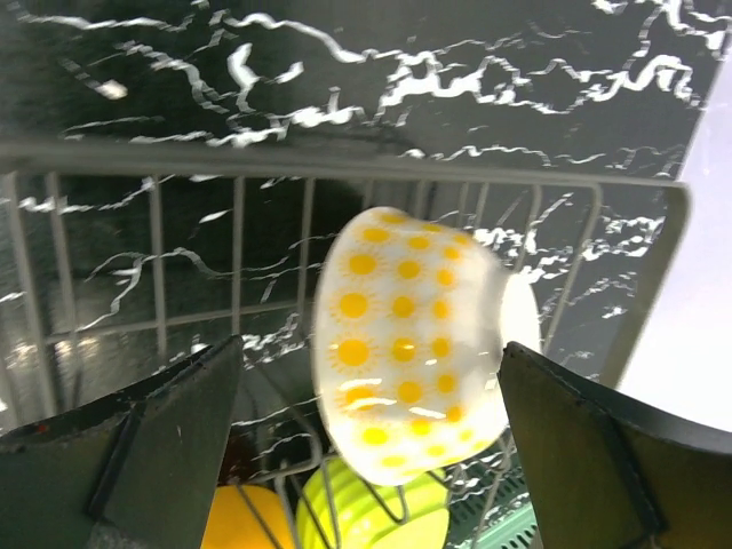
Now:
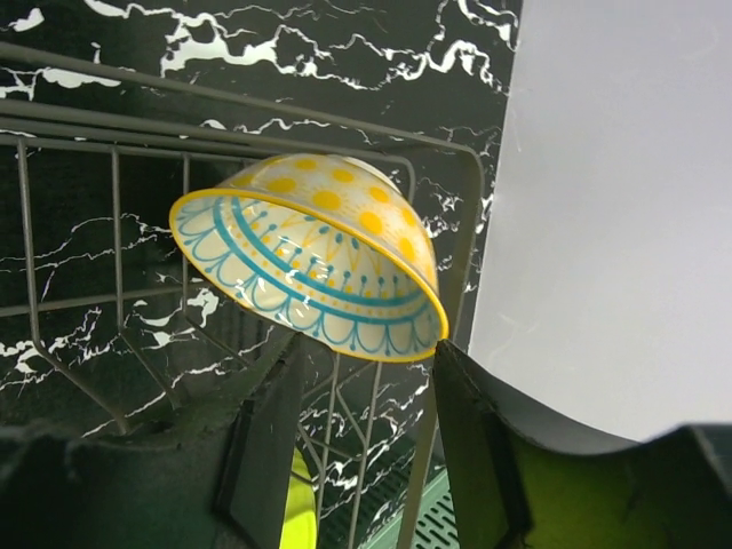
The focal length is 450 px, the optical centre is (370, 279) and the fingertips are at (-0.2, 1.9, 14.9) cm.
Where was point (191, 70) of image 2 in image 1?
[405, 105]
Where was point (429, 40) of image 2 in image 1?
[628, 58]
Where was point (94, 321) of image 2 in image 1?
[296, 323]
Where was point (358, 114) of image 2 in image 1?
[543, 139]
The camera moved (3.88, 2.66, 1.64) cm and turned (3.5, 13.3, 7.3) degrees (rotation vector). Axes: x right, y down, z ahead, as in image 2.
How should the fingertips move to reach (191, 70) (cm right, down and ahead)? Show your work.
Same point in image 1: (405, 105)
Lens distortion: small
Corrected for the turn = (405, 105) rotated by (-3.5, -13.3, -7.3) degrees = (280, 137)
Parallax in x = 280 - 191 = 89 px
Pixels from centre = 280 - 370 = -90 px
Depth = (focal length * move right - pixels from centre * move ahead) / parallax = (450 * 3.88 - (-90) * 1.64) / 89 = (1746 - (-147.6)) / 89 = 1893.6 / 89 = 21.3 cm
Right of the camera ≈ -8.6 cm
Down from the camera ≈ -10.0 cm
From the fingertips = (right, down, depth) - fingertips = (-8.6, -10.0, 21.3) - (-0.2, 1.9, 14.9) = (-8.4, -11.9, 6.4) cm
Would closing now pinch that exact spot? no
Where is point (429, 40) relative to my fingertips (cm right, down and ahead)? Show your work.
Same point in image 1: (628, 58)
Lens distortion: small
Corrected for the turn = (628, 58) rotated by (-3.5, -13.3, -7.3) degrees = (475, 88)
Parallax in y = 88 - 40 = 48 px
Pixels from centre = 88 - 279 = -191 px
Depth = (focal length * move down - pixels from centre * move ahead) / parallax = (450 * 2.66 - (-191) * 1.64) / 48 = (1197 - (-313.24)) / 48 = 1510.24 / 48 = 31.5 cm
Right of the camera ≈ 4.2 cm
Down from the camera ≈ -16.9 cm
From the fingertips = (right, down, depth) - fingertips = (4.2, -16.9, 31.5) - (-0.2, 1.9, 14.9) = (4.4, -18.8, 16.6) cm
Would closing now pinch that exact spot? no
